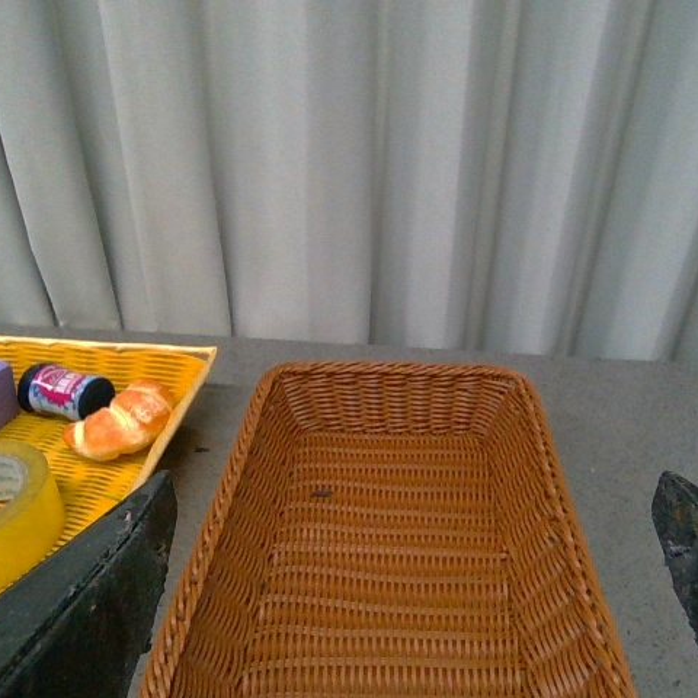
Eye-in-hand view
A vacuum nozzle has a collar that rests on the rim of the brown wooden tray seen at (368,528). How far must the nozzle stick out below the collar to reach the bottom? 56 millimetres.
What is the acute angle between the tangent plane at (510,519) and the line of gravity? 28 degrees.
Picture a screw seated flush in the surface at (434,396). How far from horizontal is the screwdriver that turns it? 16 degrees.
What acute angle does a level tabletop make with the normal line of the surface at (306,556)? 89 degrees.
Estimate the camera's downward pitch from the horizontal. 29 degrees.
